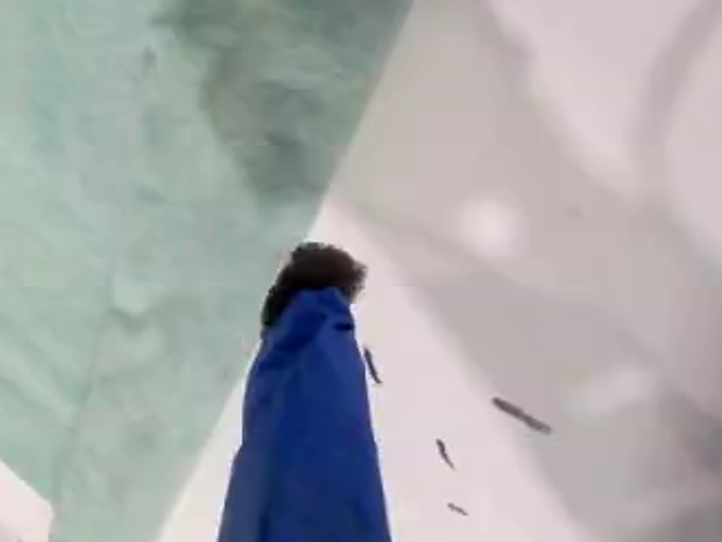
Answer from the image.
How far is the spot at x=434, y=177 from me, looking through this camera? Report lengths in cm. about 24.4 cm
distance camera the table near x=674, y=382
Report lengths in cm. about 24.3 cm
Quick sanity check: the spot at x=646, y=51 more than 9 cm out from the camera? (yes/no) yes
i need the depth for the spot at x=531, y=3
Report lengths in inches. about 8.7 in
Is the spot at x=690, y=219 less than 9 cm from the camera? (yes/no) no
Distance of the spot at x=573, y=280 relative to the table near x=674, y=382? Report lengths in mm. about 31 mm
